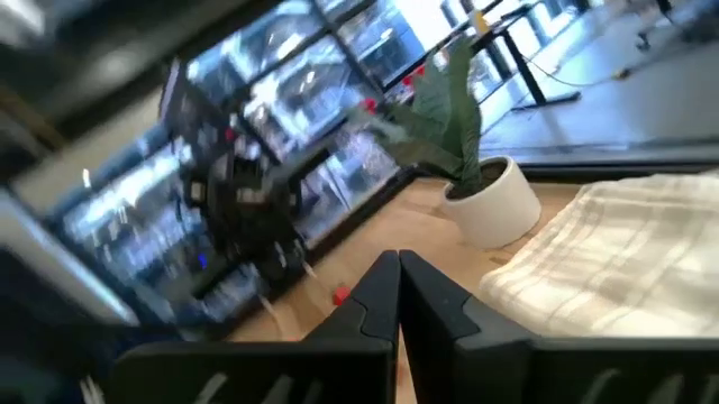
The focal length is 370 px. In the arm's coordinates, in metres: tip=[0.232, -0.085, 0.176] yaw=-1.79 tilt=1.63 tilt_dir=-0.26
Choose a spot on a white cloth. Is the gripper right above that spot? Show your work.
White cloth: pixel (612, 275)
Spot straight below the gripper: below the picture
Error right in the picture ≈ 0.094 m
Error up in the picture ≈ 0.145 m
Picture right, in the arm's axes = (cos(yaw), sin(yaw)) = (cos(-1.79), sin(-1.79)) = (-0.217, -0.976)
Picture up, in the arm's axes = (-sin(yaw), cos(yaw)) = (0.976, -0.217)
Move = error right × picture right + error up × picture up = 0.094 × (-0.217, -0.976) + 0.145 × (0.976, -0.217) = (0.121, -0.123) m
Goal = tip + move = (0.232, -0.085) + (0.121, -0.123) = (0.353, -0.208) m
Distance to move = √(0.121² + (-0.123)²) = 0.173 m
Lined up (within 0.02 m)? 0.173 ≥ 0.02, so no
